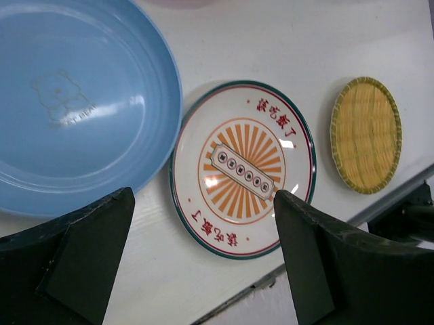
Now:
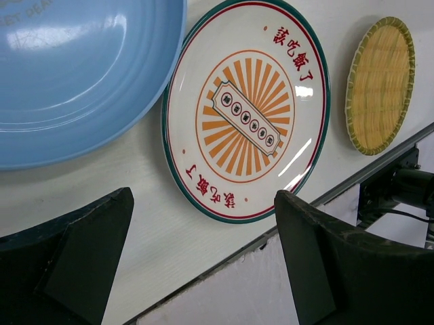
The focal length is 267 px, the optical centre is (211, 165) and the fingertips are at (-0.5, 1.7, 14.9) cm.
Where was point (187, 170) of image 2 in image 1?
[192, 215]
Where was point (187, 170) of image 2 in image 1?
[193, 215]
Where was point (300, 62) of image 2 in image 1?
[283, 122]
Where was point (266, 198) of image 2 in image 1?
[266, 237]
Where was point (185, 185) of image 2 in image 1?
[191, 227]
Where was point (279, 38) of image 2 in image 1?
[261, 107]
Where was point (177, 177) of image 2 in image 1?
[184, 221]
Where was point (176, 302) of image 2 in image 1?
out of view
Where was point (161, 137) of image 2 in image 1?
[170, 189]
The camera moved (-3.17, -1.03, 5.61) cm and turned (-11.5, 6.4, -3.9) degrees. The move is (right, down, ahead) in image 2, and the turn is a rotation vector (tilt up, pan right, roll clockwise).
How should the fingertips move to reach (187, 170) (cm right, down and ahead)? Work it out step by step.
Same point in image 1: (192, 215)
Lens distortion: small
Without the rotation = (192, 215) rotated by (11.5, -6.4, 3.9) degrees = (161, 159)
Parallax in x = 161 - 187 = -26 px
Pixels from centre = 161 - 211 = -50 px
Depth = (focal length · move right - pixels from centre · move ahead) / parallax = (267 · (-3.17) - (-50) · 5.61) / (-26) = (-846.39 - (-280.5)) / (-26) = -565.89 / (-26) = 21.8 cm
Right of the camera = (x - centre x) · depth / focal length = (187 - 211) · 21.8 / 267 = -2.0 cm
Down from the camera = (y - centre y) · depth / focal length = (170 - 165) · 21.8 / 267 = 0.4 cm
From the fingertips = (right, down, depth) - fingertips = (-2.0, 0.4, 21.8) - (-0.5, 1.7, 14.9) = (-1.5, -1.3, 6.9) cm
Between the fingers? no
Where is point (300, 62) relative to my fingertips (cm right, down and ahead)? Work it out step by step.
Same point in image 1: (283, 122)
Lens distortion: small
Without the rotation = (283, 122) rotated by (11.5, -6.4, 3.9) degrees = (259, 70)
Parallax in x = 259 - 300 = -41 px
Pixels from centre = 259 - 211 = 48 px
Depth = (focal length · move right - pixels from centre · move ahead) / parallax = (267 · (-3.17) - 48 · 5.61) / (-41) = (-846.39 - 269.28) / (-41) = -1115.67 / (-41) = 27.2 cm
Right of the camera = (x - centre x) · depth / focal length = (300 - 211) · 27.2 / 267 = 9.1 cm
Down from the camera = (y - centre y) · depth / focal length = (62 - 165) · 27.2 / 267 = -10.5 cm
From the fingertips = (right, down, depth) - fingertips = (9.1, -10.5, 27.2) - (-0.5, 1.7, 14.9) = (9.6, -12.2, 12.3) cm
Between the fingers? no
